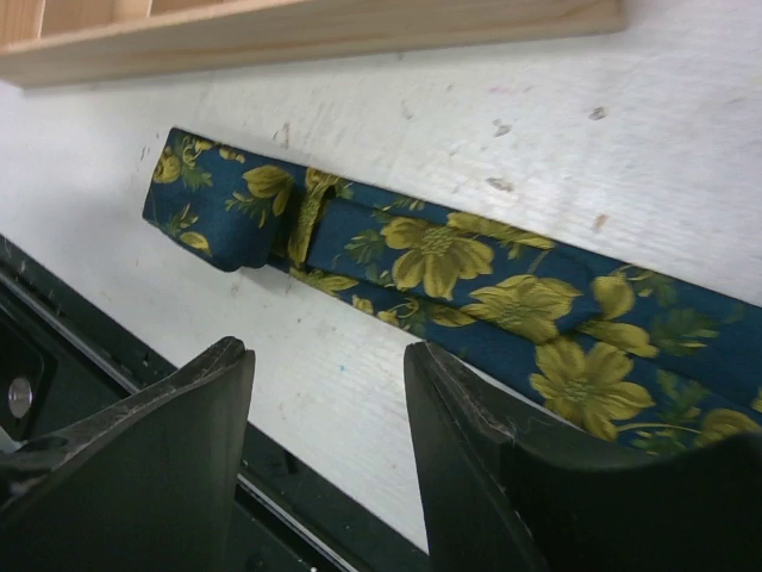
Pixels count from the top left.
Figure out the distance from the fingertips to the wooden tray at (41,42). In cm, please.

30.6 cm

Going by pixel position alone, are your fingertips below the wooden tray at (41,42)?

yes

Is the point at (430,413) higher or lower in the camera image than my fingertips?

lower

